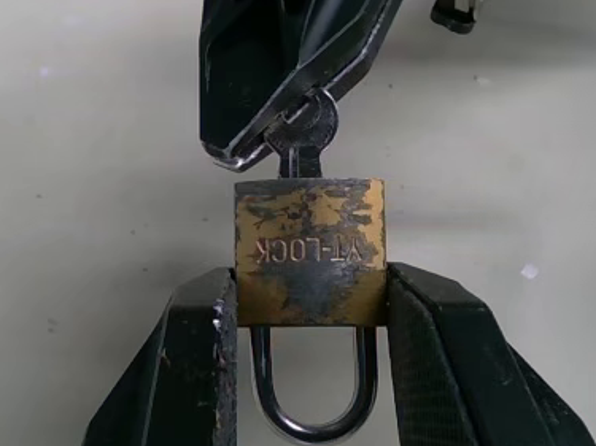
width of the padlock at 309,251, in millimeters?
Answer:
approximately 23 mm
What's the camera depth reading for the key at 302,146, in millimeters?
Answer:
approximately 107 mm
